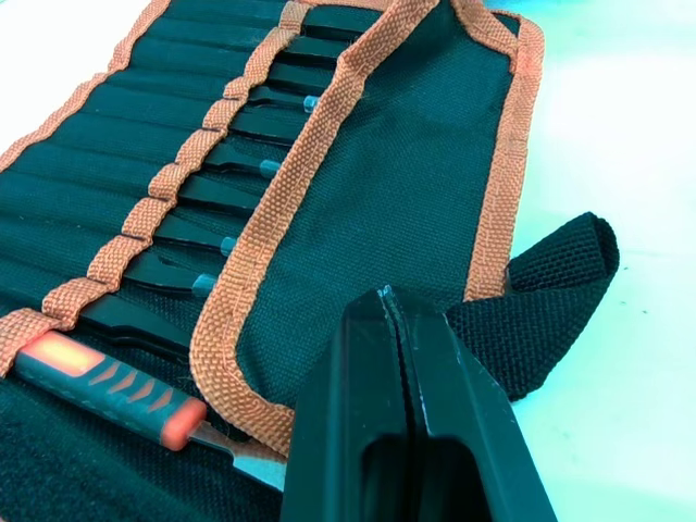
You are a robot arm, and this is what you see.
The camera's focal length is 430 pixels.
> Which sits closer to the camera, point (184, 334) or point (315, 389), in this frame?
Point (315, 389) sits closer.
> which one closer to camera, point (486, 303) or point (454, 193)?
The closer one is point (486, 303).
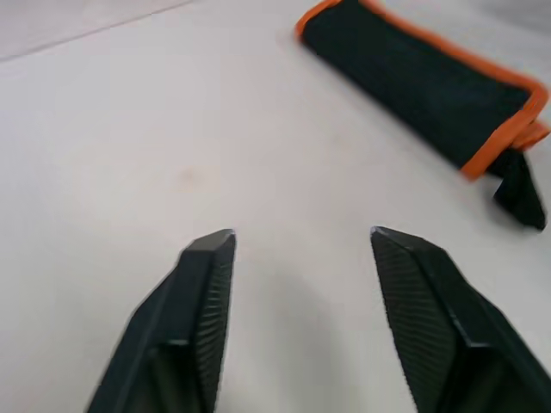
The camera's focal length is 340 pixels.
> Which sits closer to the camera, point (456, 288) or point (444, 138), in this frame?
Point (456, 288) sits closer.
> which one closer to camera, point (419, 262) or point (382, 138)?
The closer one is point (419, 262).
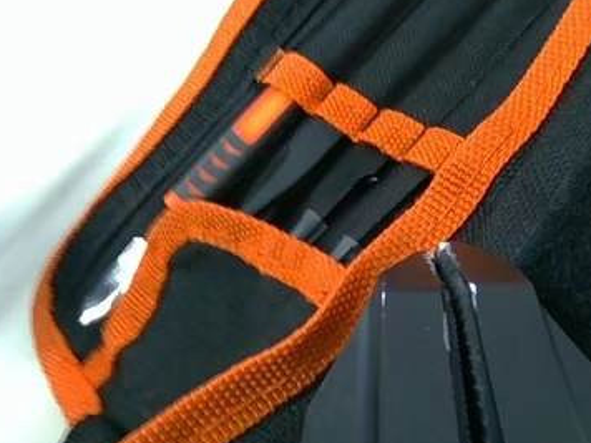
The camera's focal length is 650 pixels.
> Which sits closer to the camera, point (374, 324) or point (460, 156), in this frame?
Point (374, 324) sits closer.
> which one closer to camera, point (361, 221) or point (180, 408)?
The closer one is point (180, 408).
